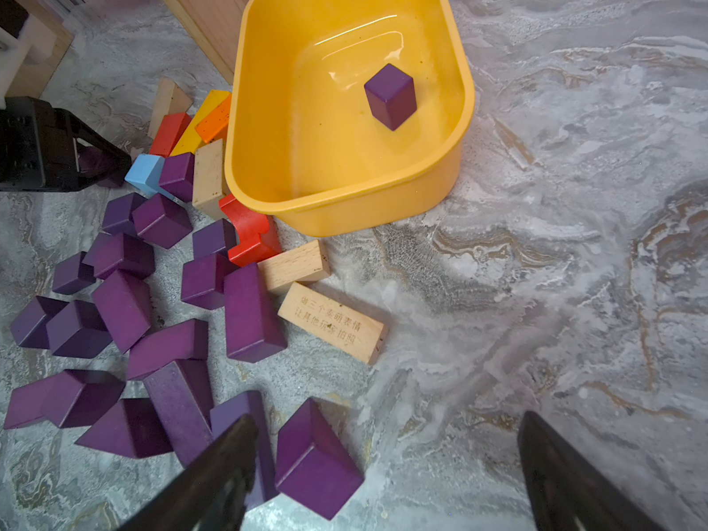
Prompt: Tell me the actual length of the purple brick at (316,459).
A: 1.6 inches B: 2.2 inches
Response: B

